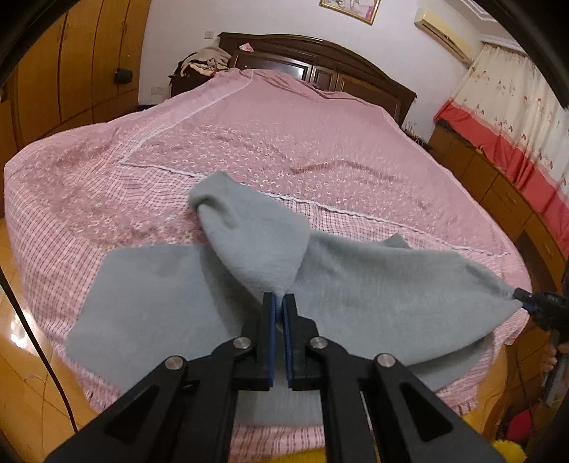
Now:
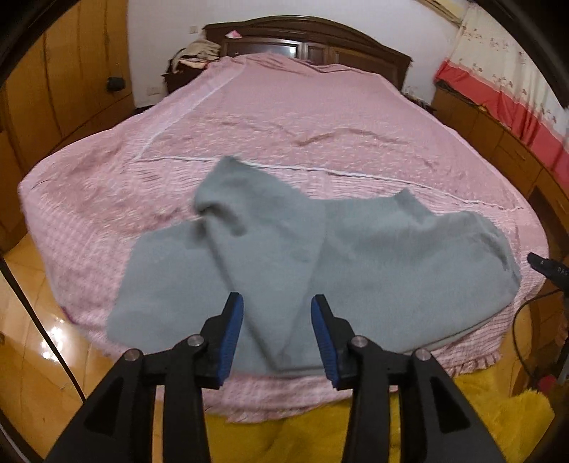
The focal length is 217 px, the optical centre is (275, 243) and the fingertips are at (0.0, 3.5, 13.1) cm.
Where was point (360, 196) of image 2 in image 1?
[350, 237]
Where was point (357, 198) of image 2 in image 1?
[347, 239]
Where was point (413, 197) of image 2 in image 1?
[404, 242]
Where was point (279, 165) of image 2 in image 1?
[269, 192]
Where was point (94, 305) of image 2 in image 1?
[58, 315]
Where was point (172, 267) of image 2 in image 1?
[139, 292]
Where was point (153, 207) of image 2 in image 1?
[130, 220]
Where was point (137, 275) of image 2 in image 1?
[102, 292]
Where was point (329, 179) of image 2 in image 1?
[320, 214]
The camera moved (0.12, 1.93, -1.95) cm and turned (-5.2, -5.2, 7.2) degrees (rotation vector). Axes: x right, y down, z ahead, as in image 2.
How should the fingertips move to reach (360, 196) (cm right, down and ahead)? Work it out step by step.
Same point in image 1: (350, 237)
Lens distortion: too large to triangulate
Depth ~ 28.8 cm
Right of the camera ~ 12.0 cm
Down from the camera ~ -6.7 cm
From the fingertips = (right, down, depth) - fingertips = (12.0, -6.7, 28.8) - (0.0, 3.5, 13.1) = (12.0, -10.2, 15.7) cm
Between the fingers? no
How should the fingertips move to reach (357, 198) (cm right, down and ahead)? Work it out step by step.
Same point in image 1: (347, 239)
Lens distortion: too large to triangulate
Depth ~ 27.7 cm
Right of the camera ~ 11.2 cm
Down from the camera ~ -6.1 cm
From the fingertips = (right, down, depth) - fingertips = (11.2, -6.1, 27.7) - (0.0, 3.5, 13.1) = (11.2, -9.6, 14.6) cm
Between the fingers? no
